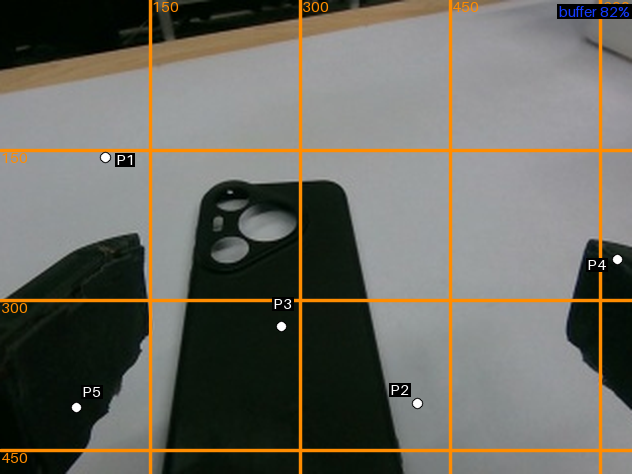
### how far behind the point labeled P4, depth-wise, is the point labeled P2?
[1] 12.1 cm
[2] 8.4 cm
[2]

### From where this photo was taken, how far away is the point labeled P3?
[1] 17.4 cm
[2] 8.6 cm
[1]

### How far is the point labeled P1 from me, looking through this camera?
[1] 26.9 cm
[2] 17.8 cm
[1]

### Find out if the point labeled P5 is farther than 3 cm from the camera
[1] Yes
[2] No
[1]

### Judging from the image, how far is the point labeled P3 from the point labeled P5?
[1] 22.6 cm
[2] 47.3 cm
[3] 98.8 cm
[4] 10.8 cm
[4]

